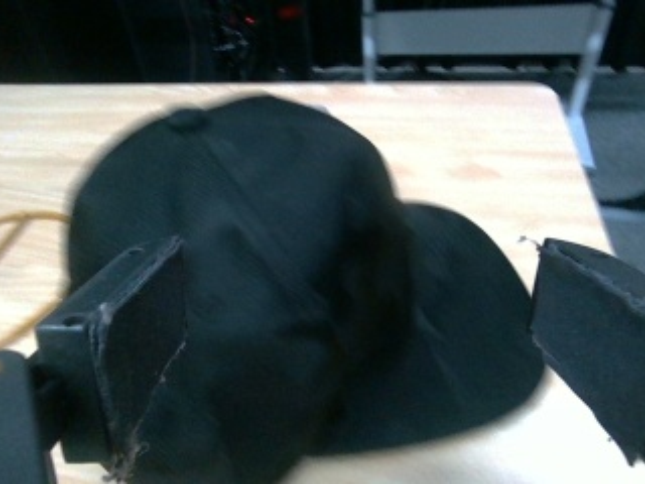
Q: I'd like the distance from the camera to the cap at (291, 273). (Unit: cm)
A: About 15.6 centimeters.
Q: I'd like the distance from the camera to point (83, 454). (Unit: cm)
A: About 6.5 centimeters.
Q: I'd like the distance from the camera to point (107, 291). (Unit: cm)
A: About 7.0 centimeters.
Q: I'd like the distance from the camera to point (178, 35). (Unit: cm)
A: About 149.4 centimeters.
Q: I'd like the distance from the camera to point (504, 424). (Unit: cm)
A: About 19.5 centimeters.
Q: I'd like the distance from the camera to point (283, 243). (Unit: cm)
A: About 15.8 centimeters.
